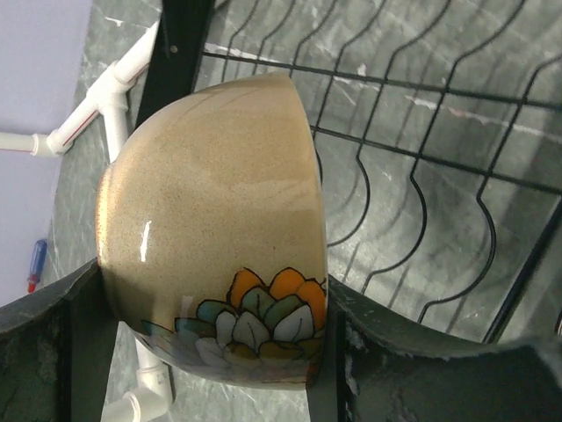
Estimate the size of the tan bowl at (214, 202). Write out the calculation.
Real span ≈ 8.5 cm
Opposite edges: (203, 89), (217, 380)
Apparent span = √((217 − 203)² + (380 − 89)²) = 291 px
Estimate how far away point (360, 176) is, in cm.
25.9
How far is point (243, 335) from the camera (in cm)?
9.5
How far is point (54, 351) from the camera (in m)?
0.08
